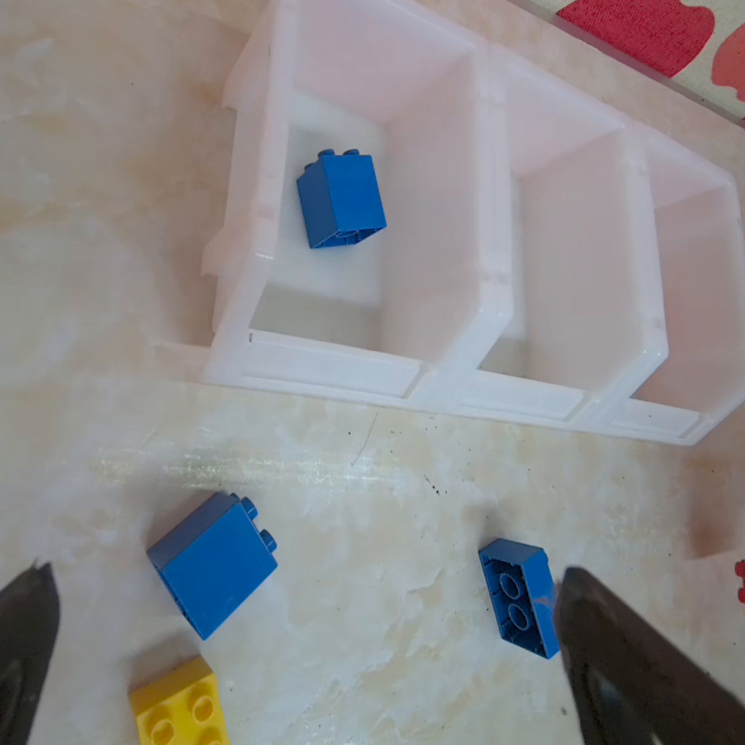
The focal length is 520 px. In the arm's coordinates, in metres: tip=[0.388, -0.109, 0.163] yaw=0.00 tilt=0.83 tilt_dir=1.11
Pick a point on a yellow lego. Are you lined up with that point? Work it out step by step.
Yellow lego: at (179, 713)
Where the gripper would land, going straight down: (146, 508)
Offset right in the picture ≈ 0.014 m
Offset up in the picture ≈ -0.070 m
Picture right, in the arm's axes = (cos(yaw), sin(yaw)) = (cos(0.00), sin(0.00)) = (1.000, 0.000)
Picture up, in the arm's axes = (-sin(yaw), cos(yaw)) = (0.000, 1.000)
Move = offset right × picture right + offset up × picture up = 0.014 × (1.000, 0.000) + (-0.070) × (0.000, 1.000) = (0.014, -0.070) m
New position = tip + move = (0.388, -0.109) + (0.014, -0.070) = (0.402, -0.179) m
Length of the move = √(0.014² + (-0.070)²) = 0.071 m
Lined up (within 0.02 m)? 0.071 ≥ 0.02, so no
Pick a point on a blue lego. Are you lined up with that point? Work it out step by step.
Blue lego: at (215, 555)
Where the gripper would land, going straight down: (146, 508)
Offset right in the picture ≈ 0.022 m
Offset up in the picture ≈ -0.015 m
Picture right, in the arm's axes = (cos(yaw), sin(yaw)) = (cos(0.00), sin(0.00)) = (1.000, 0.000)
Picture up, in the arm's axes = (-sin(yaw), cos(yaw)) = (0.000, 1.000)
Move = offset right × picture right + offset up × picture up = 0.022 × (1.000, 0.000) + (-0.015) × (0.000, 1.000) = (0.022, -0.015) m
New position = tip + move = (0.388, -0.109) + (0.022, -0.015) = (0.410, -0.124) m
Length of the move = √(0.022² + (-0.015)²) = 0.027 m
Lined up (within 0.02 m)? 0.027 ≥ 0.02, so no
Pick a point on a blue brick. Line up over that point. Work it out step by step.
Blue brick: at (518, 571)
Where the gripper would land, going straight down: (146, 508)
Offset right in the picture ≈ 0.201 m
Offset up in the picture ≈ -0.041 m
Picture right, in the arm's axes = (cos(yaw), sin(yaw)) = (cos(0.00), sin(0.00)) = (1.000, 0.000)
Picture up, in the arm's axes = (-sin(yaw), cos(yaw)) = (0.000, 1.000)
Move = offset right × picture right + offset up × picture up = 0.201 × (1.000, 0.000) + (-0.041) × (0.000, 1.000) = (0.201, -0.041) m
New position = tip + move = (0.388, -0.109) + (0.201, -0.041) = (0.589, -0.150) m
Length of the move = √(0.201² + (-0.041)²) = 0.205 m
Lined up before moving (within 0.02 m)? 0.205 ≥ 0.02, so no
